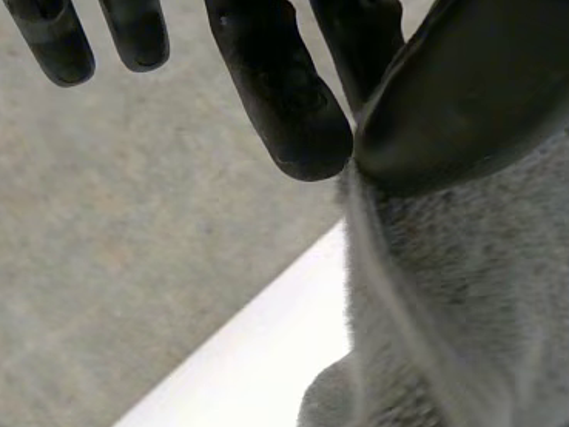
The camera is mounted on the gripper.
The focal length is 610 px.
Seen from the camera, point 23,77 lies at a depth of 0.644 metres.
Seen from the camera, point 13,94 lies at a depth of 0.642 metres.
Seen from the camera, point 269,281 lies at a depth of 0.746 metres.
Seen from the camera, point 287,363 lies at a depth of 0.562 metres.
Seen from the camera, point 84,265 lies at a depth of 0.677 metres.
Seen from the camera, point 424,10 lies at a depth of 0.792 metres.
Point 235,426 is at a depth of 0.527 metres.
